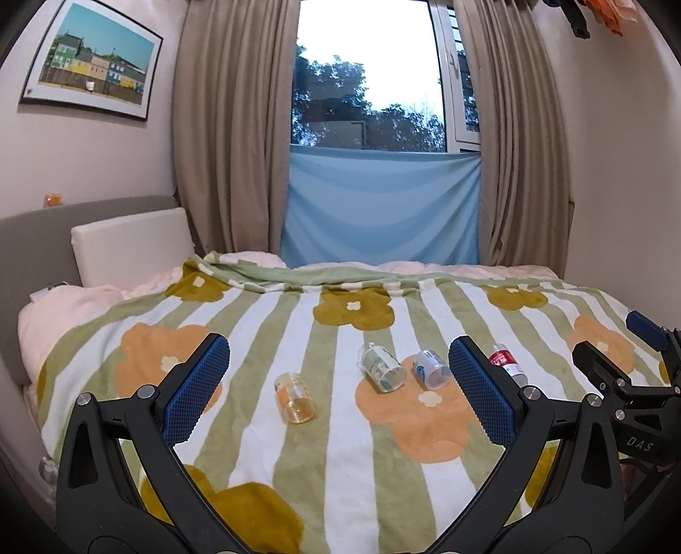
Point to a white pillow. (128, 245)
Guess how far the blue-labelled cup at (431, 369) is from the lens. 17.3 inches
closer one? the orange-labelled cup at (295, 396) / the spot at (372, 223) the orange-labelled cup at (295, 396)
